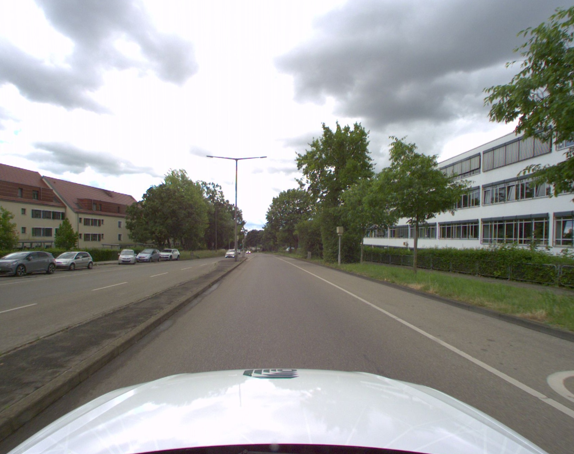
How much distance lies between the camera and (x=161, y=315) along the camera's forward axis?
6.65 m

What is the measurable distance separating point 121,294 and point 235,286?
4149 millimetres

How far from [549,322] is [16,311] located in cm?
1179

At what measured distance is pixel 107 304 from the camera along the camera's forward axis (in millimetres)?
8810

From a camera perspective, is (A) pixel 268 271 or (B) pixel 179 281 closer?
(B) pixel 179 281

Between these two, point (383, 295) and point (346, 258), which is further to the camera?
point (346, 258)

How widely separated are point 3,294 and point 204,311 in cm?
886

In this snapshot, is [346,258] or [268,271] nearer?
[268,271]

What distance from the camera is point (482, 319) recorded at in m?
7.08

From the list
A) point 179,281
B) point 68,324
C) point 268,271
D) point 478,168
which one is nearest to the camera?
point 68,324

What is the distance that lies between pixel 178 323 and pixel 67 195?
63.4 metres

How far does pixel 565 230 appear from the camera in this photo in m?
35.0

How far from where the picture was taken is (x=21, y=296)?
10.6 m

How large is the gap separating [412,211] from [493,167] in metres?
27.0

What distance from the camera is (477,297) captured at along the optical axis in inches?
341

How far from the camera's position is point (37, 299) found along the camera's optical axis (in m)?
10.0

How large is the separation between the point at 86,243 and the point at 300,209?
4060 centimetres

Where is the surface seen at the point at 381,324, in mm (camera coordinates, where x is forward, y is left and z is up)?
(6434, -1803, -1890)

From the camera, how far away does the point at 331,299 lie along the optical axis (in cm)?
970

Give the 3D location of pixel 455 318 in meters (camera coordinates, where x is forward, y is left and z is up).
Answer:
(7.09, -3.51, -1.92)

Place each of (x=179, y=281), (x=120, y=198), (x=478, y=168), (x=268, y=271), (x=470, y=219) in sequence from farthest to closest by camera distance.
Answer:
(x=120, y=198) > (x=478, y=168) > (x=470, y=219) > (x=268, y=271) > (x=179, y=281)

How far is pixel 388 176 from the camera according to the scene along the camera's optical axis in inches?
575

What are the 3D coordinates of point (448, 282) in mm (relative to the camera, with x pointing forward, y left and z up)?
(11607, -5503, -1898)
